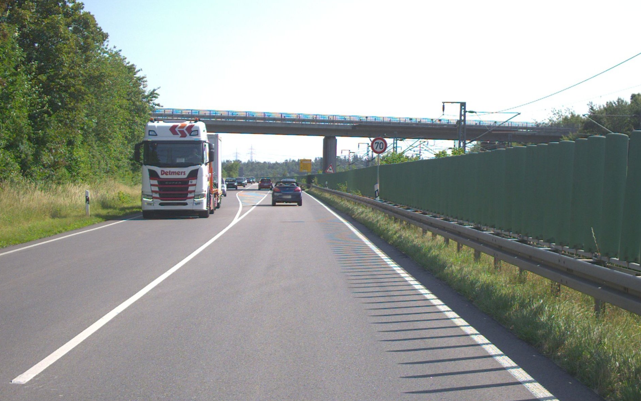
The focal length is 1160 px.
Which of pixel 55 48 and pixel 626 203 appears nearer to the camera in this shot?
pixel 626 203

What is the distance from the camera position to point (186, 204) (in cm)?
4411

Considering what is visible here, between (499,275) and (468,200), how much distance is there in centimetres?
483

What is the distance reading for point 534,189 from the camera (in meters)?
15.3

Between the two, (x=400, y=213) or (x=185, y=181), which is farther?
(x=185, y=181)

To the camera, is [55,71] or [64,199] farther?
[55,71]

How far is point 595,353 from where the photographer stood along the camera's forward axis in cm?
951

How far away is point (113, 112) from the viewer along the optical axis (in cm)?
6799

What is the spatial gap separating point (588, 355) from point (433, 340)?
1.90m

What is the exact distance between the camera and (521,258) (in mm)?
14447

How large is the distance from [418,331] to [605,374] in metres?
3.10

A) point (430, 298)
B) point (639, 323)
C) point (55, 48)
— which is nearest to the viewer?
point (639, 323)

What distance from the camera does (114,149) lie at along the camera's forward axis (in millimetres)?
68226

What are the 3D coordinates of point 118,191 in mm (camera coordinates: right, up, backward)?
(-10989, 517, -63067)

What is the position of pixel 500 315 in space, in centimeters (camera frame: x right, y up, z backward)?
(201, -127, -1296)

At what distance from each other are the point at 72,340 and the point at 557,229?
6.06m

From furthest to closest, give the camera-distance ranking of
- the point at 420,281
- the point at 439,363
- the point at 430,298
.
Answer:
the point at 420,281, the point at 430,298, the point at 439,363

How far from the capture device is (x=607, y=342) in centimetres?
981

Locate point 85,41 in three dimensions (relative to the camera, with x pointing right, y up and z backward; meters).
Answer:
(-9.92, 6.68, -49.01)

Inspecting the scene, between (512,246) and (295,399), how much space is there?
7.58m

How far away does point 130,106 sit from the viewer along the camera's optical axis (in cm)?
7295

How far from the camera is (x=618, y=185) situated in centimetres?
1124

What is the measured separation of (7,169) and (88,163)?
596 inches
